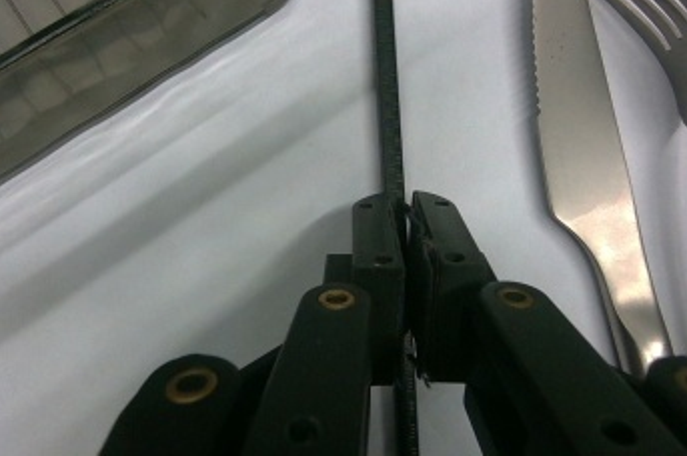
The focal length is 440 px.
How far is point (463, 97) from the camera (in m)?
0.12
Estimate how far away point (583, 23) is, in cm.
11.9
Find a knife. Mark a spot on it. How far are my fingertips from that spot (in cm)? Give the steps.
Where the fingertips would meet: at (395, 245), depth: about 11.4 cm
Knife: at (587, 177), depth: about 11.1 cm
Ahead = object depth - fingertip depth = 11.1 - 11.4 = -0.3 cm
Right of the fingertips: about 4.9 cm
Down from the fingertips: about -1.8 cm
Total distance = sqrt(ahead^2 + right^2 + down^2) = sqrt((-0.3)^2 + 4.9^2 + (-1.8)^2) = 5.2 cm
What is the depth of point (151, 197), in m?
0.11
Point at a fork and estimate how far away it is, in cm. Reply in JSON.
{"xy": [659, 3], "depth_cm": 11.6}
